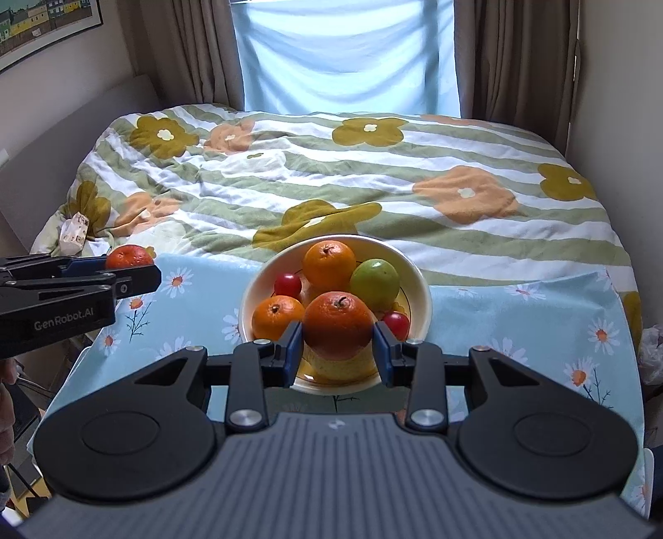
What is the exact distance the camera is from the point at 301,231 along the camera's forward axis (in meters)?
0.71

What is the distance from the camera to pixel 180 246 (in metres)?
0.75

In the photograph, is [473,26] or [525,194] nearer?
[525,194]

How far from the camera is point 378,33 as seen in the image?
1.17 m

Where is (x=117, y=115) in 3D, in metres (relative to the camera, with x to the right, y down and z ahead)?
(-1.059, -0.683, 1.112)

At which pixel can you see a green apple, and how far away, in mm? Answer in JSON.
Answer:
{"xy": [375, 284], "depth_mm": 307}

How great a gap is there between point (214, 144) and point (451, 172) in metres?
0.93

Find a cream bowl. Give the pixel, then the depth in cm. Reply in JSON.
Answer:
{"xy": [414, 274], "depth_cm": 32.8}

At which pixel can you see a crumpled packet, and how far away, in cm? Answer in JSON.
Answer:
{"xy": [75, 231], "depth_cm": 77.5}

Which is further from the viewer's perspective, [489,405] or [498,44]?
[498,44]

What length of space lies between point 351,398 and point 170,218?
81.2cm

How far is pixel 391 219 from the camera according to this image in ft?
2.26

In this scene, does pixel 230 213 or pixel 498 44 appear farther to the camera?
pixel 498 44

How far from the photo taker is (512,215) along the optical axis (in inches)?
26.97

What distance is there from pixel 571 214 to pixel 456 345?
0.64 m

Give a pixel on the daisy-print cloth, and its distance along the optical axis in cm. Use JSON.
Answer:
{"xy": [498, 323], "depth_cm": 30.6}

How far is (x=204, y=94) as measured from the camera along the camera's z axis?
1.38 meters

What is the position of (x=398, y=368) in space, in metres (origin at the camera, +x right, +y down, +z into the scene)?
(0.021, 0.037, 0.096)

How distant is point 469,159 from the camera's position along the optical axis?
0.89 metres

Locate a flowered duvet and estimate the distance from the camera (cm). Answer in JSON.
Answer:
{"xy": [373, 174], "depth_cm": 87.5}

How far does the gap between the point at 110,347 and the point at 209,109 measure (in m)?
1.40

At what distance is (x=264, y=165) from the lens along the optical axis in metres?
0.98
